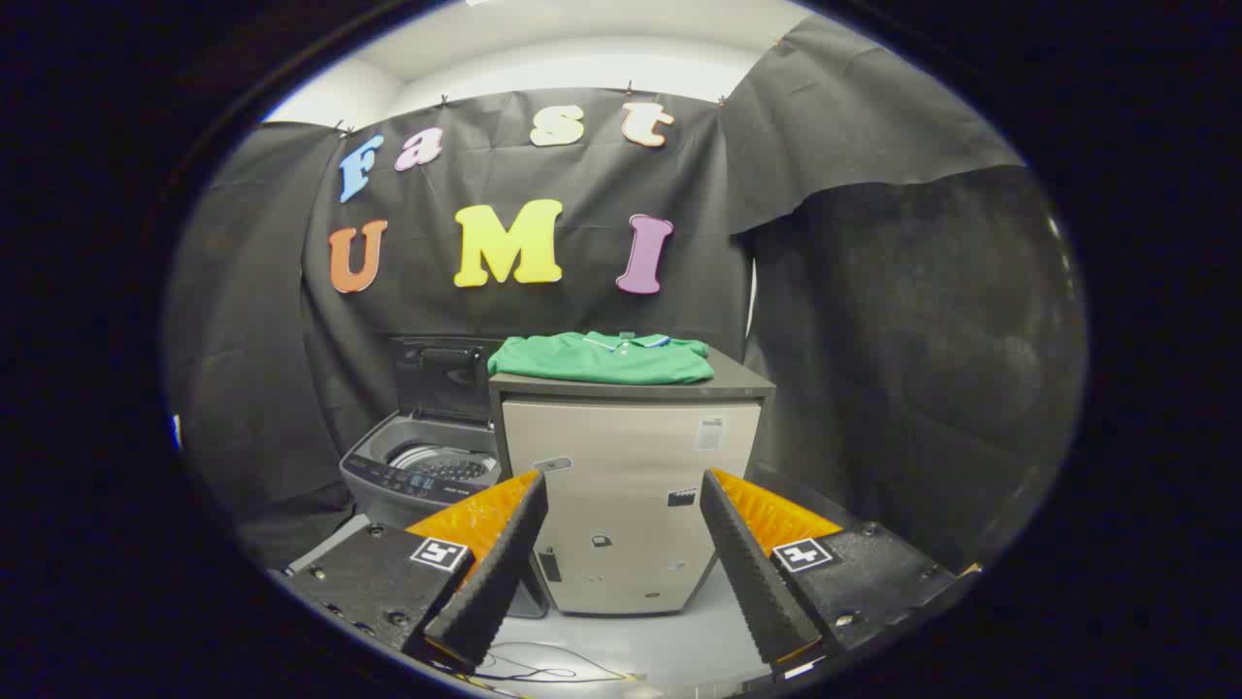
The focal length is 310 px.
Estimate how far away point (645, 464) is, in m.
0.412
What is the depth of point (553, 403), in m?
0.389
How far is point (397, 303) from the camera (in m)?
0.903
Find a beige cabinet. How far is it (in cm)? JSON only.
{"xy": [629, 495], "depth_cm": 42.6}
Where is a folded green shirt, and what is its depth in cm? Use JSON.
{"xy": [602, 358], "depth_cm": 44.6}
